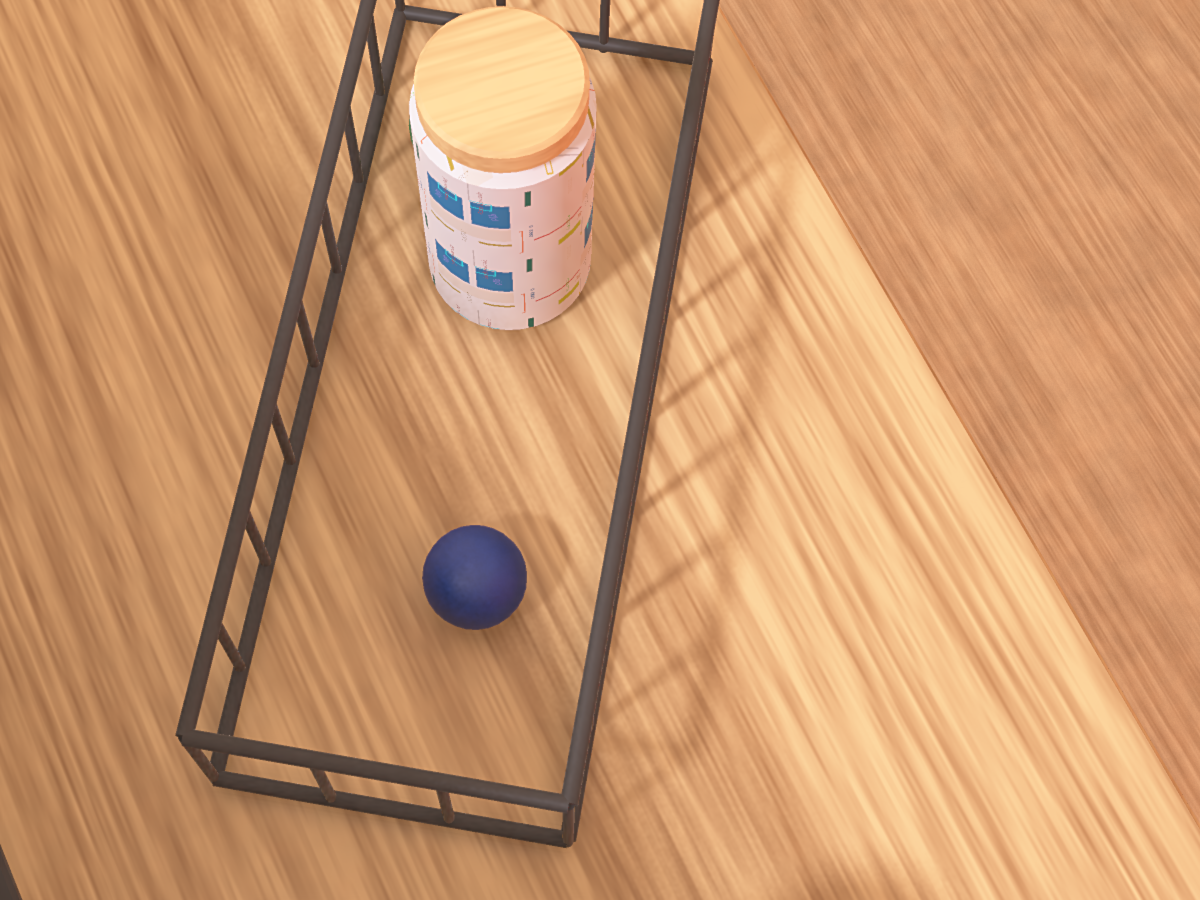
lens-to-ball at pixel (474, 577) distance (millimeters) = 802
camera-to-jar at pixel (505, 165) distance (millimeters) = 751
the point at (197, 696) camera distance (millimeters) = 745
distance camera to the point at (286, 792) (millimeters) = 804
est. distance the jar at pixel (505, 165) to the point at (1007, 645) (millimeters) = 292
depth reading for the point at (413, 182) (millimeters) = 913
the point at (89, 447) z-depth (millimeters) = 864
